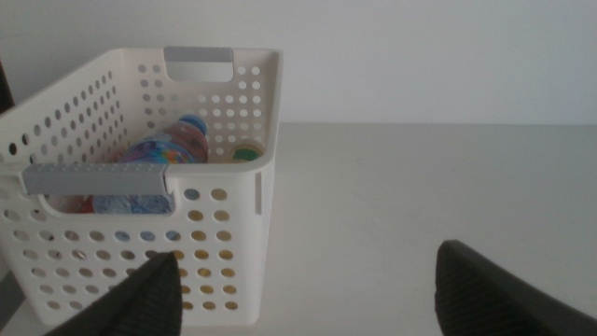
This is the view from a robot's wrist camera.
If we only count the gripper's forward direction, how far is the blue cap from the fingertips? Give it in cm. A rough figure will do. Leave out the unit. -> 35
Does the blue cap lie on the left-hand or right-hand side of the gripper? -> left
left/right distance from the fingertips to the bottle located at (177,146)
Give it in cm. A rough figure will do. Leave out the unit. Count left as positive. -> 11
Determine the axial distance between the fingertips and the bottle located at (177,146). Give it in cm. A rough figure will do. Leave out the unit. -> 25
